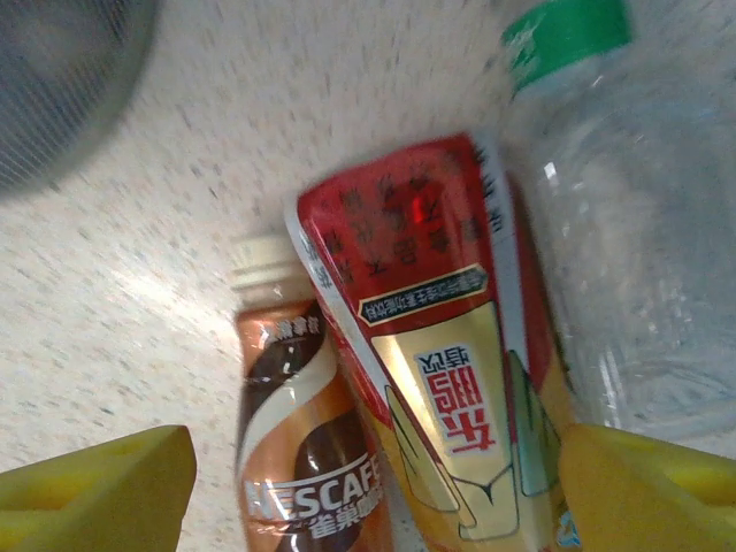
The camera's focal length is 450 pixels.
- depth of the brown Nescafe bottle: 15.3 cm.
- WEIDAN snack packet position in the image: Not in frame.
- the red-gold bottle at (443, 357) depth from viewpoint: 12.6 cm.
